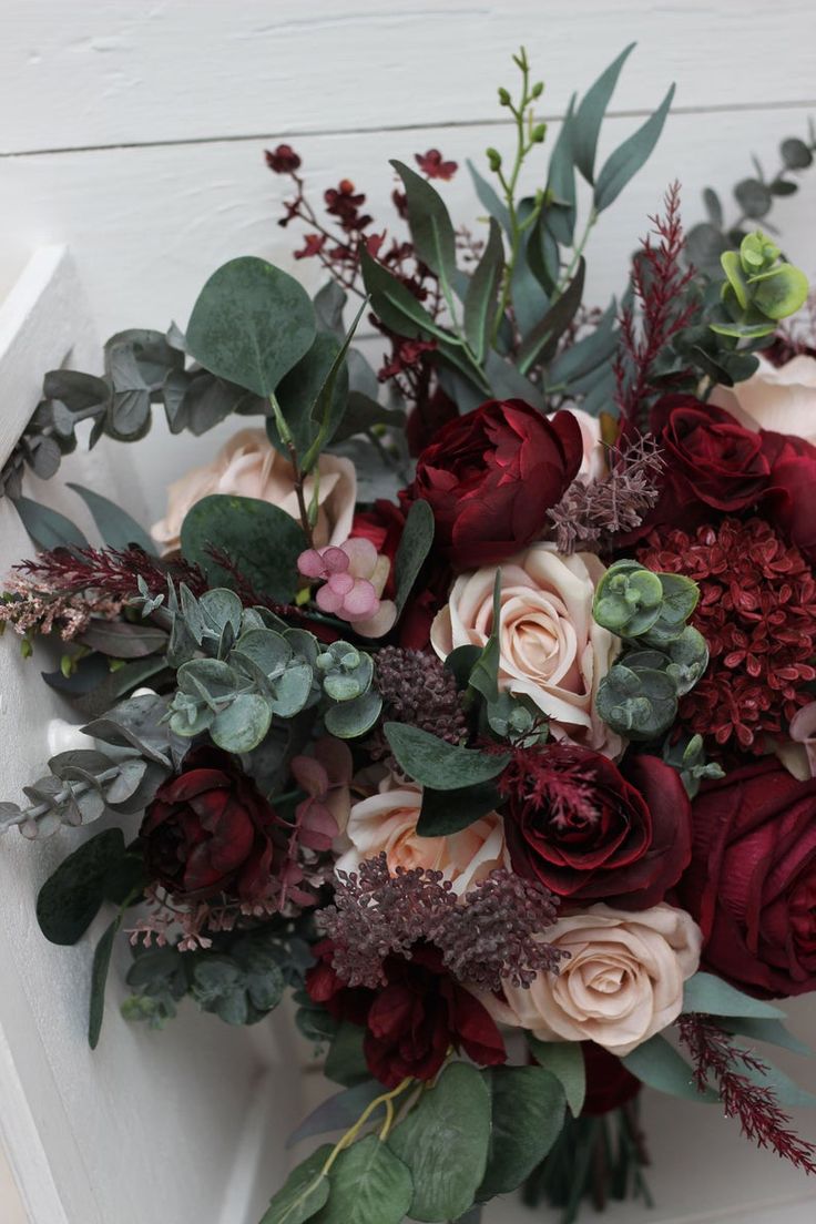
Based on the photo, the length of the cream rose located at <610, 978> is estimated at 81 millimeters.
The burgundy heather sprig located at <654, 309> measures 27 millimeters across.
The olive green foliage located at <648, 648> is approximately 41 millimeters in width.
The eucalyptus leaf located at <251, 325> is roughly 51 millimeters across.
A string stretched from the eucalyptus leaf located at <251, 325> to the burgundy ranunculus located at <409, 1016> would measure 275 millimeters.
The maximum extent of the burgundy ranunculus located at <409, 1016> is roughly 82 millimeters.
